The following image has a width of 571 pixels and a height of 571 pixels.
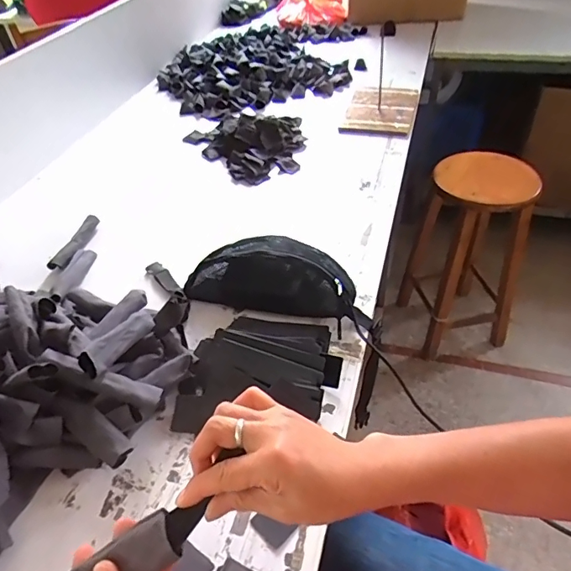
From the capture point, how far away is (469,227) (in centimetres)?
127.4

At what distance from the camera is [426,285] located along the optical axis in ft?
5.585

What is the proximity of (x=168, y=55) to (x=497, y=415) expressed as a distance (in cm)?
161.5

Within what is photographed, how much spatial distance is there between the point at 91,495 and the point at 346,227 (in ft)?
2.094

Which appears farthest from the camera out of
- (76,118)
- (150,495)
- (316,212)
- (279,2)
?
(279,2)

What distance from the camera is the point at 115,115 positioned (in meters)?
1.466

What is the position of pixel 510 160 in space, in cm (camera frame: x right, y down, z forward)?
(65.9, -36.6, 137.2)

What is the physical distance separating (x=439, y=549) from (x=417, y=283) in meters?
1.202

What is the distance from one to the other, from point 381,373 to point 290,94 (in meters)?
0.960

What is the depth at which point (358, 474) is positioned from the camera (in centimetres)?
33.0

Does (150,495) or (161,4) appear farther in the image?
(161,4)

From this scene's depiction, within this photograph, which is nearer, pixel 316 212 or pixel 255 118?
pixel 316 212

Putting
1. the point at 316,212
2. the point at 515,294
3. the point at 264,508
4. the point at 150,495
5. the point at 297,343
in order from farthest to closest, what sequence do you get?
1. the point at 515,294
2. the point at 316,212
3. the point at 297,343
4. the point at 150,495
5. the point at 264,508

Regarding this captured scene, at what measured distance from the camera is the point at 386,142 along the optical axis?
116.0 centimetres

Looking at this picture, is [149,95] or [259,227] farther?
[149,95]

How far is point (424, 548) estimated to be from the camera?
577 mm

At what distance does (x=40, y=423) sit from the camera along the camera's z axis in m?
0.559

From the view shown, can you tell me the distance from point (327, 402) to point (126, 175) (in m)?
0.958

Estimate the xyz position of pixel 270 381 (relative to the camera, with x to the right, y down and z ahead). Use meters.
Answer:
(-0.020, 0.130, 0.632)

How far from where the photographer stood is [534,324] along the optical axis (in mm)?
1673

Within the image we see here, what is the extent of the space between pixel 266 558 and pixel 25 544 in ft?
0.914

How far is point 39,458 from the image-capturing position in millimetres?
564

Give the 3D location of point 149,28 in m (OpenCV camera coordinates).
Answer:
(-0.429, -0.812, 1.480)
